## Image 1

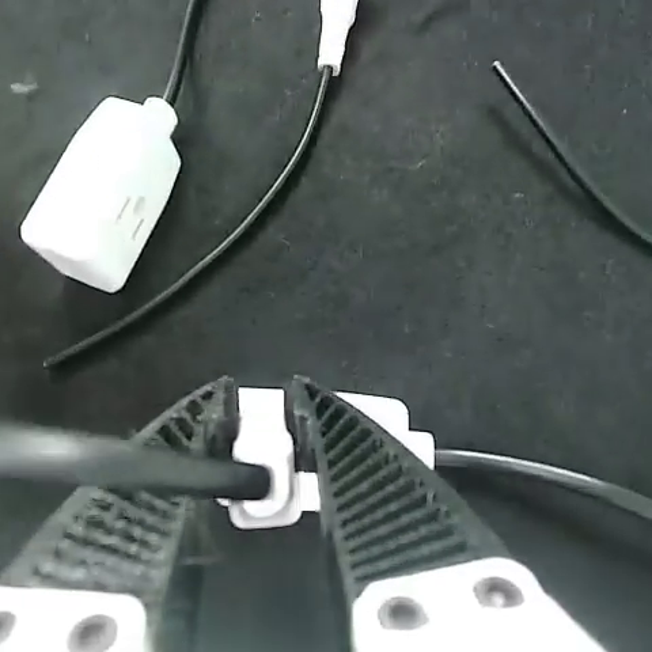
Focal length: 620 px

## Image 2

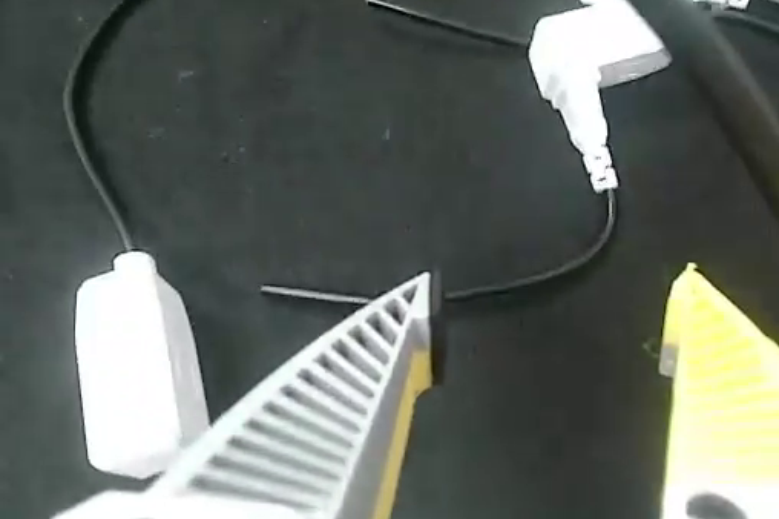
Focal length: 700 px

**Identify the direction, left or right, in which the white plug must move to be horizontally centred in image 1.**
right

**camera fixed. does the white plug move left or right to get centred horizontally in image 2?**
right

